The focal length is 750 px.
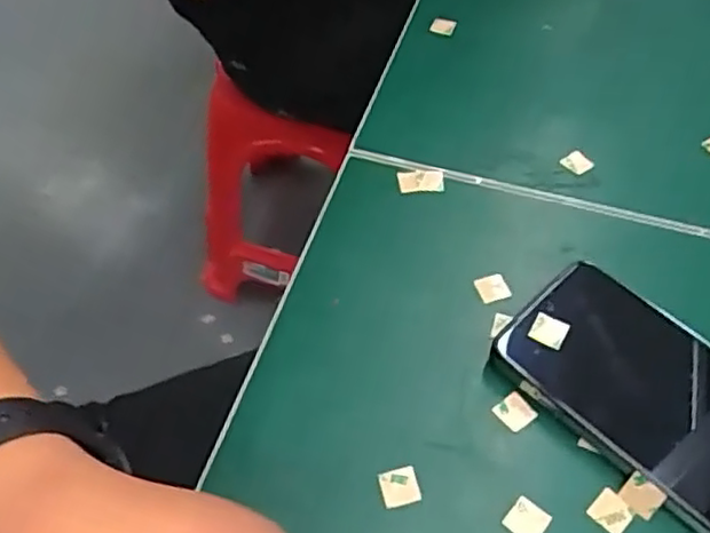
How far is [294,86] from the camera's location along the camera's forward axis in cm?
80.0

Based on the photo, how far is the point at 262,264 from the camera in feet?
3.68

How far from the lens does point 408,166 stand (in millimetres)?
430

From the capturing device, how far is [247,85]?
0.87 meters

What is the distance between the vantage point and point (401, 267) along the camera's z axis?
0.39m

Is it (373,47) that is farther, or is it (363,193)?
(373,47)

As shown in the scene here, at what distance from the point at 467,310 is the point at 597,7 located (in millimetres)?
331

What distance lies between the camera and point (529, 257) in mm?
391

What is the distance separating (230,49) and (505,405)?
1.944 ft

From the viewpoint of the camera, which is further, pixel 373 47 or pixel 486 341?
pixel 373 47

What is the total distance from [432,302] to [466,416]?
64 millimetres

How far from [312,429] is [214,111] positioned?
73.3 cm

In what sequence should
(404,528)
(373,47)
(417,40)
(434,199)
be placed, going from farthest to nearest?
1. (373,47)
2. (417,40)
3. (434,199)
4. (404,528)

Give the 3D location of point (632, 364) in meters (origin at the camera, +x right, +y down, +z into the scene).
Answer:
(0.126, 0.044, 0.333)

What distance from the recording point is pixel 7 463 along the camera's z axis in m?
0.23

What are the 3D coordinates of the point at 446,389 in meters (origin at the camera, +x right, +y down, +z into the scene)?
(0.043, 0.057, 0.348)

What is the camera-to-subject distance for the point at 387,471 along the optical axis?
32.0cm

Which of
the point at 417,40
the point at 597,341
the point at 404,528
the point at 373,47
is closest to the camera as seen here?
the point at 404,528

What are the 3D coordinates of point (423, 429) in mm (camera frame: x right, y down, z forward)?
(31, 72, 332)

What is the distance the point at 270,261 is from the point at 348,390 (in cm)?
78.8

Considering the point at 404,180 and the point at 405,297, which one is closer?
the point at 405,297

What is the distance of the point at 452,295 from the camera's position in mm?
379

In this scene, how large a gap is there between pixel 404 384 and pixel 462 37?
0.29 m
